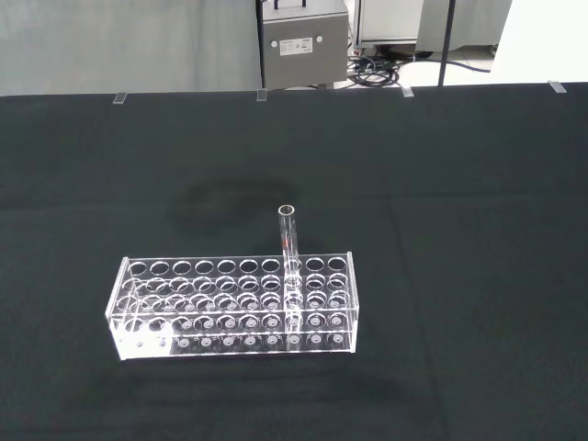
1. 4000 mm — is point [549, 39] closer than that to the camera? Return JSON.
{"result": true}
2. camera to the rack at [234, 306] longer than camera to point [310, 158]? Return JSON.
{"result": false}
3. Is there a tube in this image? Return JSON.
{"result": true}
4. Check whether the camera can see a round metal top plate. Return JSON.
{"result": false}
